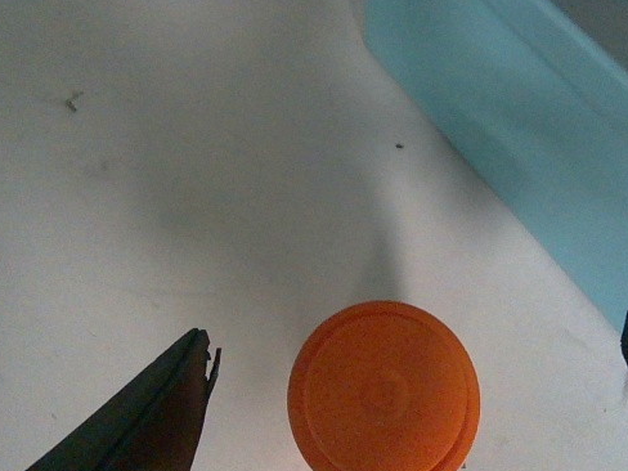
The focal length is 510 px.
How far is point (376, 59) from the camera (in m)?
0.255
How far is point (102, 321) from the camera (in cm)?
19.6
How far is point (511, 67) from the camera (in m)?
0.169
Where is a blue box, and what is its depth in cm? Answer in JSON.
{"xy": [560, 160], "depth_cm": 17.6}
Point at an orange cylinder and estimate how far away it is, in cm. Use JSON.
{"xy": [385, 398], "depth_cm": 11.7}
